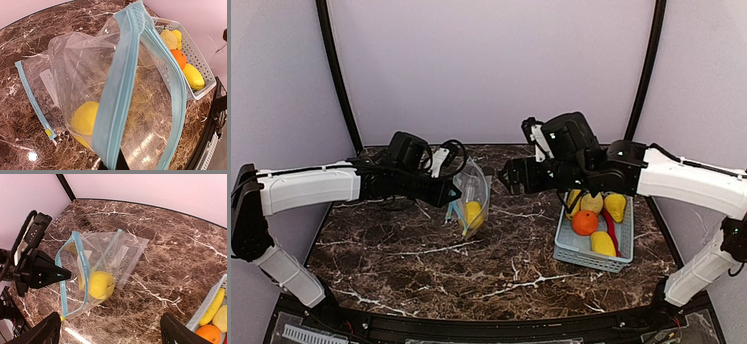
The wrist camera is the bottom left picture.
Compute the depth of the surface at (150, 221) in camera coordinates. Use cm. Looks like 45.9 centimetres.
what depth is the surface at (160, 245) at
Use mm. Roughly 397 millimetres.
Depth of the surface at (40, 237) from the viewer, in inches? It's roughly 6.4 inches from the lens.
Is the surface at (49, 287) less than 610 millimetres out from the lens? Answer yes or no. Yes
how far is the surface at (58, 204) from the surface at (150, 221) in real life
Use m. Straight line: 0.590 metres.
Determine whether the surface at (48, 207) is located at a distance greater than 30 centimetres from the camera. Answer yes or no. Yes
